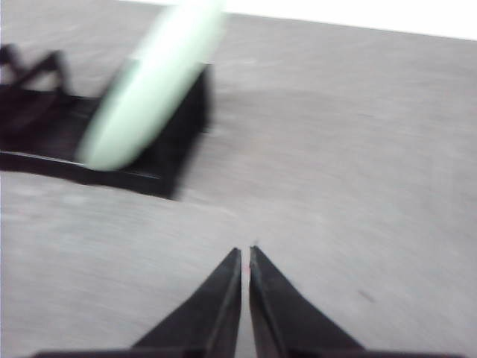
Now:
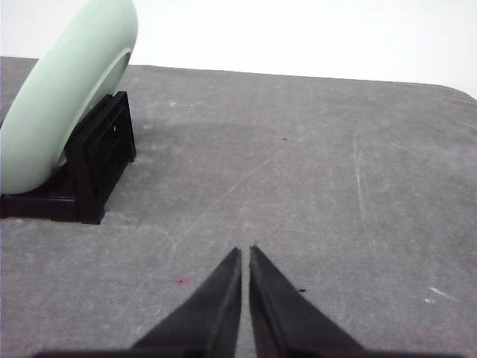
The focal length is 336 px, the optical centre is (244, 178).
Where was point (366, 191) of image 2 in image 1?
[452, 191]
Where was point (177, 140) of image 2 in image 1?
[252, 110]
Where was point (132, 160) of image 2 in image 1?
[209, 132]
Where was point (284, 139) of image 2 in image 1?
[366, 115]
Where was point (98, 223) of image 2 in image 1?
[177, 200]
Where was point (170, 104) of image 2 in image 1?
[248, 62]
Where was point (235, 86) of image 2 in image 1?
[318, 42]
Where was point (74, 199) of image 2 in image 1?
[159, 177]
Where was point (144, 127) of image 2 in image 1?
[222, 91]
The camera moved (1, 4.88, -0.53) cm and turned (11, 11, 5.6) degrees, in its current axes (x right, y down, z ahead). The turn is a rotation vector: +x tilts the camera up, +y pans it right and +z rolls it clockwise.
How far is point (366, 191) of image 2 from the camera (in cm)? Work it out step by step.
Match in image 1: (452, 191)
Lens distortion: small
Corrected for the turn = (452, 191) rotated by (-11, -11, -5.6) degrees = (378, 237)
Parallax in y = 237 - 191 = 46 px
Pixels from centre = 237 - 178 = 59 px
Depth = (focal length * move down - pixels from centre * move ahead) / parallax = (336 * 4.88 - 59 * (-0.53)) / 46 = (1639.68 - (-31.27)) / 46 = 1670.95 / 46 = 36.3 cm
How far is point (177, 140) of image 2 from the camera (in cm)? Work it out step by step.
Match in image 1: (252, 110)
Lens distortion: small
Corrected for the turn = (252, 110) rotated by (-11, -11, -5.6) degrees = (184, 178)
Parallax in y = 178 - 140 = 38 px
Pixels from centre = 178 - 178 = 0 px
Depth = (focal length * move down - pixels from centre * move ahead) / parallax = (336 * 4.88 - 0 * (-0.53)) / 38 = (1639.68 - 0) / 38 = 1639.68 / 38 = 43.1 cm
